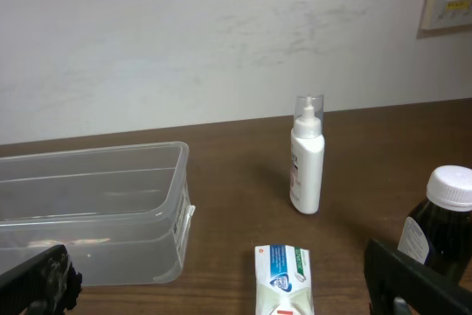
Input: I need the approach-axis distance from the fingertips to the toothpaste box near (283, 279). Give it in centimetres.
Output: 10.0
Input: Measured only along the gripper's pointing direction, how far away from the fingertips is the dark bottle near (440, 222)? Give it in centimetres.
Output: 9.7
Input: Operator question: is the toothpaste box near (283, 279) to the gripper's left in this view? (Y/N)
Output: N
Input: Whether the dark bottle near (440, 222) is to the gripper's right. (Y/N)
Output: Y
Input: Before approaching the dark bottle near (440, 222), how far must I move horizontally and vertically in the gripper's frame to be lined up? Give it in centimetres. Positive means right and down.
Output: 17.2, 5.9
